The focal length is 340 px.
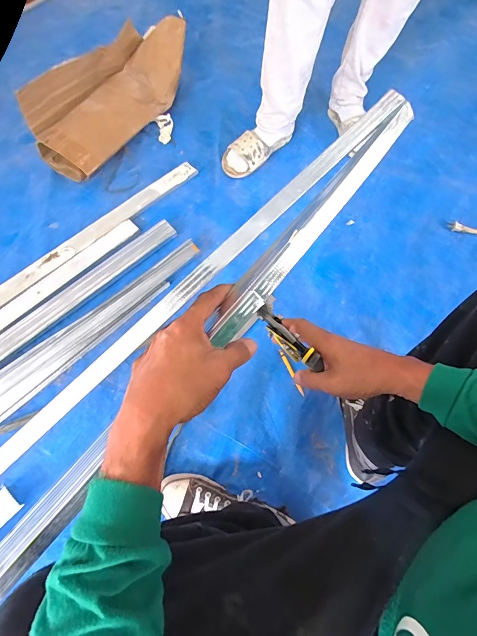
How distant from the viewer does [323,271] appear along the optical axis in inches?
35.09

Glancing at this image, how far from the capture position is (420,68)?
3.971ft

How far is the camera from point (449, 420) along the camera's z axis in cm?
38.7

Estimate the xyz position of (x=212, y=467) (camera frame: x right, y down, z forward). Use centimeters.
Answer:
(-5.3, 30.9, 71.0)

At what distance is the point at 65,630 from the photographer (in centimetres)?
20.1

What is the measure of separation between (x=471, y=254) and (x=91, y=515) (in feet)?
3.414

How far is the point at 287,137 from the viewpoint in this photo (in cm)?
106.4

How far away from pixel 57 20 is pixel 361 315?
62.93 inches

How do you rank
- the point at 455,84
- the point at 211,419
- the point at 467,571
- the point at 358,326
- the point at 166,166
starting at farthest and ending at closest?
the point at 455,84 → the point at 166,166 → the point at 358,326 → the point at 211,419 → the point at 467,571

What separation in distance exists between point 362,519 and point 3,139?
134.5cm

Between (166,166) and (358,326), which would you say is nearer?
(358,326)

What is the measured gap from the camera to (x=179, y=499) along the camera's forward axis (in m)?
0.653

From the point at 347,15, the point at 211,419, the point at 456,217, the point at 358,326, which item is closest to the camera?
the point at 211,419

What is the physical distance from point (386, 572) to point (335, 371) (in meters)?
0.203

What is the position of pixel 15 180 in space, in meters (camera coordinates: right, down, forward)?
(-0.648, -0.400, 1.000)

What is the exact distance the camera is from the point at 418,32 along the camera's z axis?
1.278m

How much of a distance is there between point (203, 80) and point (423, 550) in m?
1.375

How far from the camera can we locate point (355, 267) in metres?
0.889

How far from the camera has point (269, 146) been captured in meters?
1.042

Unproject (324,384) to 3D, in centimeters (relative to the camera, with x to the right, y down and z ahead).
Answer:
(10.8, 8.4, 43.5)

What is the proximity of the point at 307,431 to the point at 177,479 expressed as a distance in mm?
283

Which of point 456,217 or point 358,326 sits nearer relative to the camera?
point 358,326

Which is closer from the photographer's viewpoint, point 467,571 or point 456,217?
point 467,571
